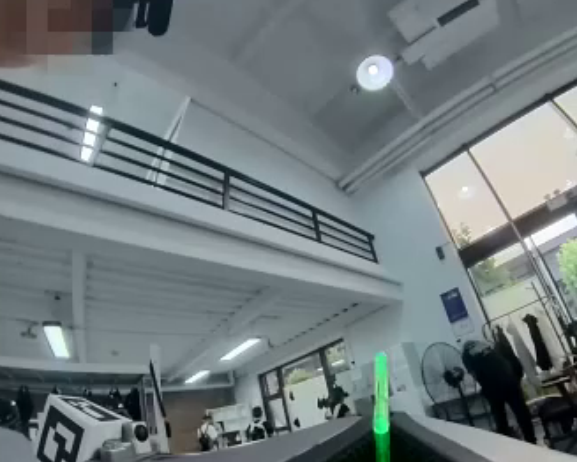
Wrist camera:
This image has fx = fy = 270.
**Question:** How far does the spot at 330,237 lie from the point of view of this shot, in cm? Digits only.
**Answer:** 384.2

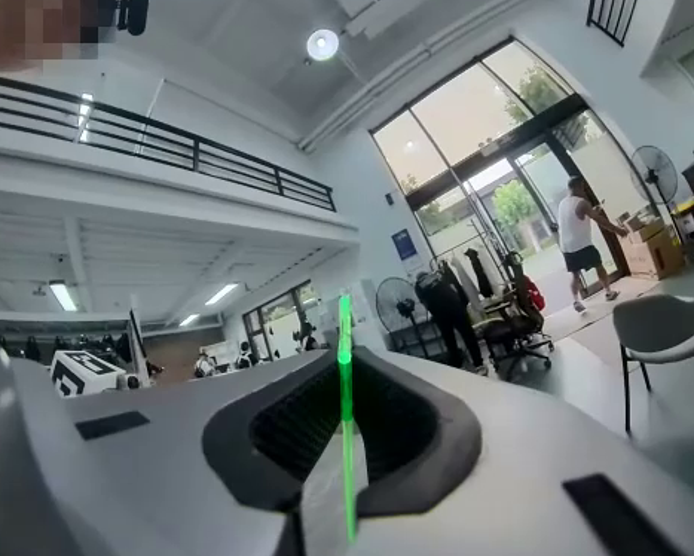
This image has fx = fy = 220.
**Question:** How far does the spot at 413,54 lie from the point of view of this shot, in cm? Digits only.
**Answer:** 265.0

